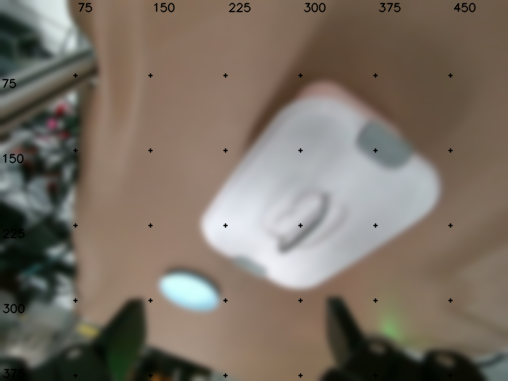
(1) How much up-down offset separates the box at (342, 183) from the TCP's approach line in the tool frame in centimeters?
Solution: Up: 4.3 centimetres.
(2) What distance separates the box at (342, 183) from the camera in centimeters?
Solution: 39.2 centimetres.
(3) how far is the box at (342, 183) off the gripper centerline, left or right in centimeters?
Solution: Right: 12.4 centimetres.
